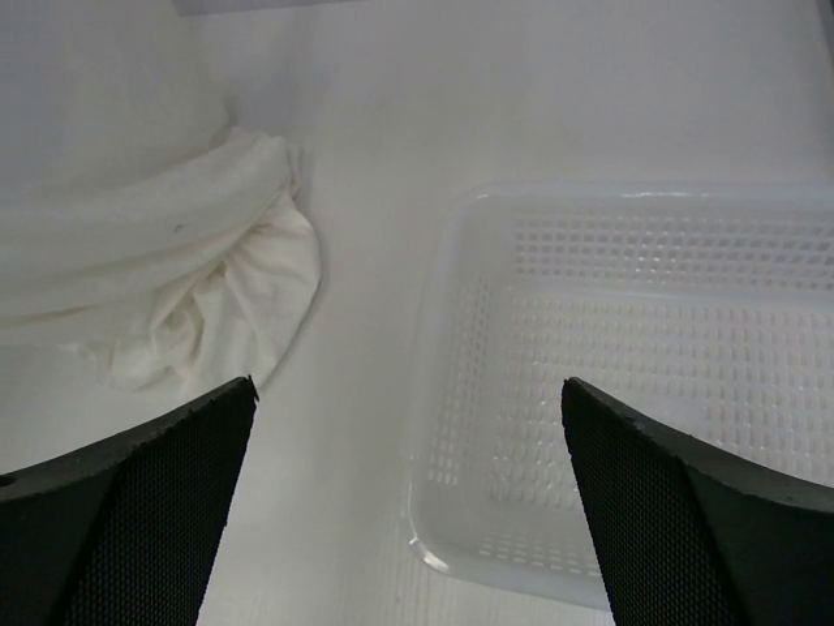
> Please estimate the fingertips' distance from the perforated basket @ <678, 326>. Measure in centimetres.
33.8 centimetres.
